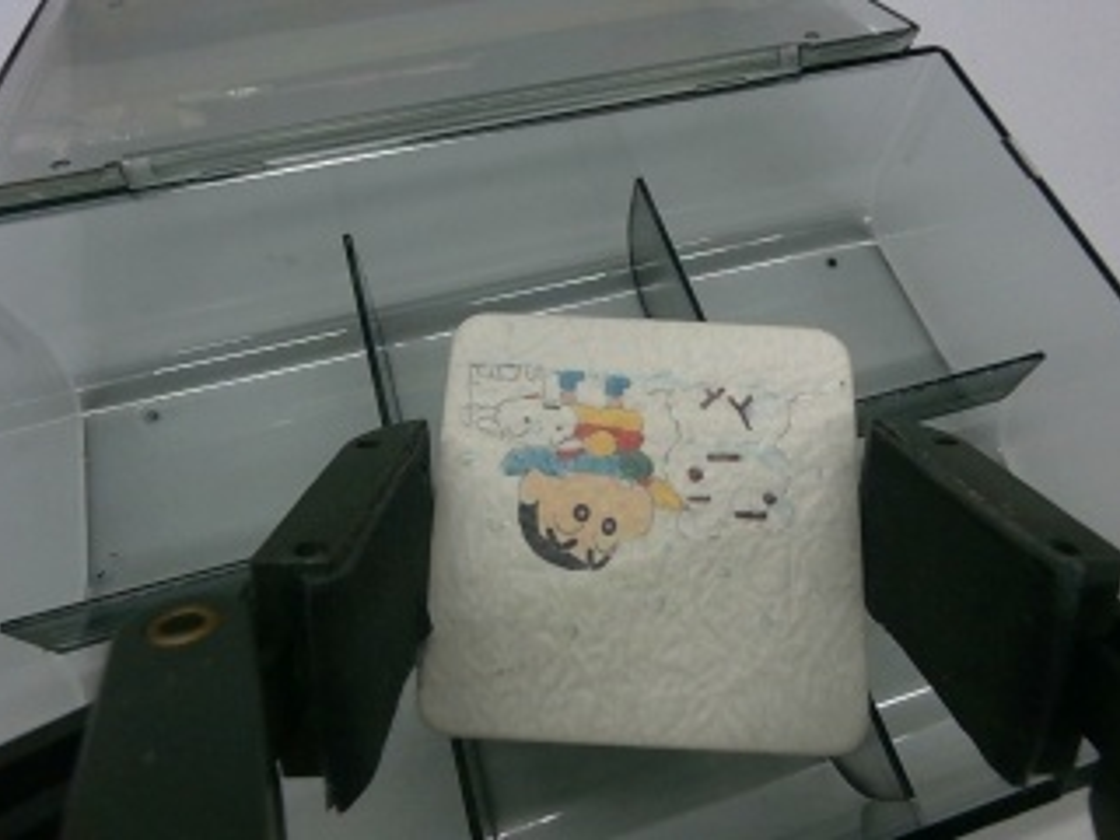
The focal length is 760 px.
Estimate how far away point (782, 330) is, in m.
0.098
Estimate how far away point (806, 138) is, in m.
0.163
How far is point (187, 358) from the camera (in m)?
0.157
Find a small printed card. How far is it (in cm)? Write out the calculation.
Position in the image: (649, 565)
Opposite edges: (436, 523), (855, 544)
Size in pixels = sqrt((855 - 436)^2 + (544 - 523)^2) = 420 px
Physical size ≈ 5.0 cm
Depth = focal length * physical size / size in pixels = 760 * 5.0 / 420 = 9.0 cm
